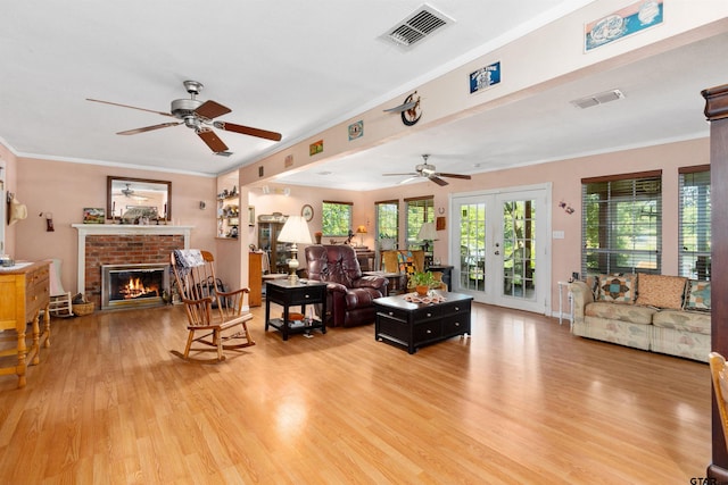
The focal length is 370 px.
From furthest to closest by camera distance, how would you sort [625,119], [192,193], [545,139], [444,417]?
[192,193] → [545,139] → [625,119] → [444,417]

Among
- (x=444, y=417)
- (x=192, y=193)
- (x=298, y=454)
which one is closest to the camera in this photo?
(x=298, y=454)

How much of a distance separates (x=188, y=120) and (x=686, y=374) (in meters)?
4.91

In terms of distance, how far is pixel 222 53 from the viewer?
250 centimetres

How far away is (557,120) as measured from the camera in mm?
3902

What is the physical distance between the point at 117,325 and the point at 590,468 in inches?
215

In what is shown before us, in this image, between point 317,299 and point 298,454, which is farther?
point 317,299

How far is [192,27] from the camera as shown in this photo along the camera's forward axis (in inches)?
86.3

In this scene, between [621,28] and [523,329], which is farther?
[523,329]

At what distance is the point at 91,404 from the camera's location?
106 inches

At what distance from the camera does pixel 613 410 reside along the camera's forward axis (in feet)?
8.75

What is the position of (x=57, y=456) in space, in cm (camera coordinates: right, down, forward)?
(-171, 120, 208)

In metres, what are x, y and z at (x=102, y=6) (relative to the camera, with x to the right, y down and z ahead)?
(-1.39, -1.26, 1.99)

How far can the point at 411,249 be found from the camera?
320 inches

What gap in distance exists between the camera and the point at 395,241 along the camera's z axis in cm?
849

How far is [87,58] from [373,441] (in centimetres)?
317

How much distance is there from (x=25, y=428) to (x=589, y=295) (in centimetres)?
548

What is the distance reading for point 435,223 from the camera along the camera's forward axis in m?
7.50

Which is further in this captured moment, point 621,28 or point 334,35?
point 334,35

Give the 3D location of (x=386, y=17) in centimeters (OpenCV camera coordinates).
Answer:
(12, -127, 210)

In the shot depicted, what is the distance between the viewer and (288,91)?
3119 mm

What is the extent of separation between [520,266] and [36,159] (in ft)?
25.1

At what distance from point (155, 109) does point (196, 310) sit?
6.57ft
